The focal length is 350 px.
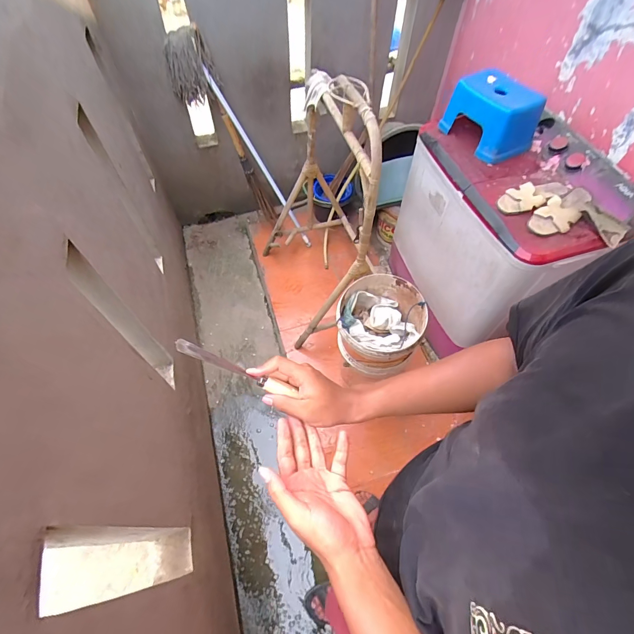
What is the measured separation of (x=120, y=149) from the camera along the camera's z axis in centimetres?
119.3

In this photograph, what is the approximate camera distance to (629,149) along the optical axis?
114.0 centimetres

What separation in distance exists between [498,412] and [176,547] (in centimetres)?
98.0

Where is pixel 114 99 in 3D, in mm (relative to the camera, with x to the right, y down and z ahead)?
(-738, -794, 1294)

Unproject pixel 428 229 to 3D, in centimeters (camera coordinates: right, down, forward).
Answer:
(46.6, -36.8, 148.8)

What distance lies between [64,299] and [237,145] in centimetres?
139.2

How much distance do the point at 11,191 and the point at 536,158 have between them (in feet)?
4.806

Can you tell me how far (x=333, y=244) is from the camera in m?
2.063

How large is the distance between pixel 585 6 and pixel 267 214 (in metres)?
1.613

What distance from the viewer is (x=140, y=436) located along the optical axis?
80.8 cm

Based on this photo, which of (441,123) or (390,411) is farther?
(441,123)

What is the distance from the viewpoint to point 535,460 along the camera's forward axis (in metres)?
0.233

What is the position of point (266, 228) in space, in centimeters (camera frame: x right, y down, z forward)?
(-31.0, -53.7, 216.2)

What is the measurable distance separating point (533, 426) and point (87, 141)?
3.781 feet

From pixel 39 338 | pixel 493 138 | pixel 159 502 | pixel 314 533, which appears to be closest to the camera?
pixel 314 533

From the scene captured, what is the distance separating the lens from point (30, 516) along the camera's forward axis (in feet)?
1.397

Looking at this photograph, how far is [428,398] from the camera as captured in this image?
501 millimetres

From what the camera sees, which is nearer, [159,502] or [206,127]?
[159,502]

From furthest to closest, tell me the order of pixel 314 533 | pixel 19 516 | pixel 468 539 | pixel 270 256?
pixel 270 256, pixel 19 516, pixel 314 533, pixel 468 539

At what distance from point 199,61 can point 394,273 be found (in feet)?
4.307

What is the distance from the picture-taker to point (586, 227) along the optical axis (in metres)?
1.030

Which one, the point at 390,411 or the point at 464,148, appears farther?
the point at 464,148

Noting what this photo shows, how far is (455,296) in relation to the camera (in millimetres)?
1343
